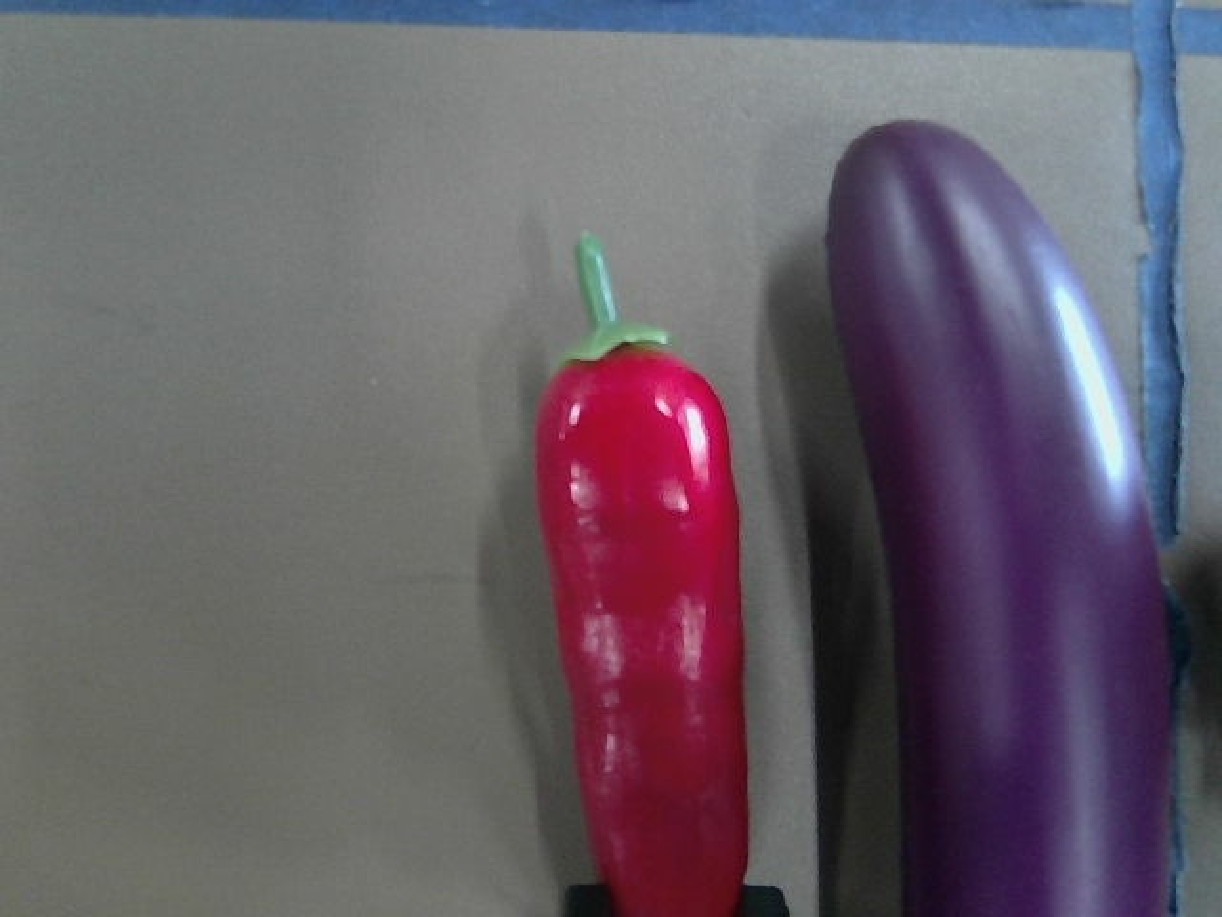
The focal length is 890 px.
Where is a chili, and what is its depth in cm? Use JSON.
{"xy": [640, 631], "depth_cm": 14.3}
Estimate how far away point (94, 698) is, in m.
0.166
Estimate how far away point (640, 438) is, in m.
0.141
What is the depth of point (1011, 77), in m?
0.177
